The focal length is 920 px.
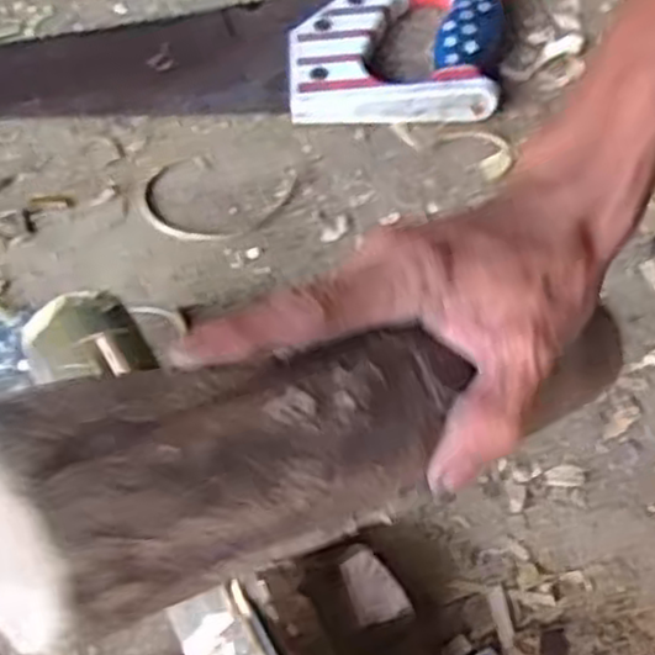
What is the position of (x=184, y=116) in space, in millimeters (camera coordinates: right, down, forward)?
(-89, -129, 589)

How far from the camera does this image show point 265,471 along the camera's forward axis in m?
0.243

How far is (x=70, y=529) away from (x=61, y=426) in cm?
2.9

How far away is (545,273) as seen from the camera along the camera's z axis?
12.02 inches

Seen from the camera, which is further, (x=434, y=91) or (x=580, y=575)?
(x=434, y=91)

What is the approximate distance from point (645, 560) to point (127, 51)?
0.440m

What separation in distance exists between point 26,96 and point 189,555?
0.443m

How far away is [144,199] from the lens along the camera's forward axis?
56.4 centimetres

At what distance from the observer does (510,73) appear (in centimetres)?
60.9

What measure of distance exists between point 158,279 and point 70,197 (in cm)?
8.1

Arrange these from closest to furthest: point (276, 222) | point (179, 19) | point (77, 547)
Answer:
point (77, 547) → point (276, 222) → point (179, 19)

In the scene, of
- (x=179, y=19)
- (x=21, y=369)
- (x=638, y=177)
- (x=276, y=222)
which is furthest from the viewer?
(x=179, y=19)

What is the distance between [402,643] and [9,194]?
1.149 ft

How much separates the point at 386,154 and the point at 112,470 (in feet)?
1.313

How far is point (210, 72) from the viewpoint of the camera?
59.3 centimetres

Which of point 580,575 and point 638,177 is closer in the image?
point 638,177

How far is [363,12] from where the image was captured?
0.607 metres

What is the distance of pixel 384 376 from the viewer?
0.925ft

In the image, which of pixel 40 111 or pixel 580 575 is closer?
pixel 580 575

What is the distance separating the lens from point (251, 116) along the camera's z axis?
0.589 meters

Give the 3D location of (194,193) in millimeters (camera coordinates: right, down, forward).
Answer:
(-80, -79, 565)

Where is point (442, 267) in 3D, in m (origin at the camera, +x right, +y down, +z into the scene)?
(0.036, -0.018, 0.294)

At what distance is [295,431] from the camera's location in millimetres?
252
